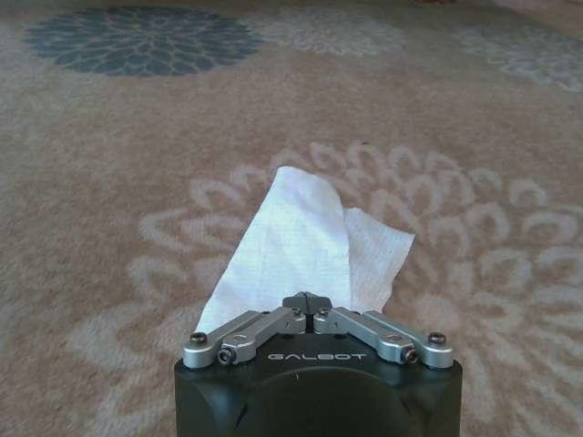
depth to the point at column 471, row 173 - 0.37 m
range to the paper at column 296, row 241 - 0.26 m
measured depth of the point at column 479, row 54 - 0.68 m
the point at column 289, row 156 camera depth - 0.37 m
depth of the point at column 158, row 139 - 0.37 m
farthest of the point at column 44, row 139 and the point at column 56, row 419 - the point at column 44, row 139
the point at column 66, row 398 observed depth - 0.18 m
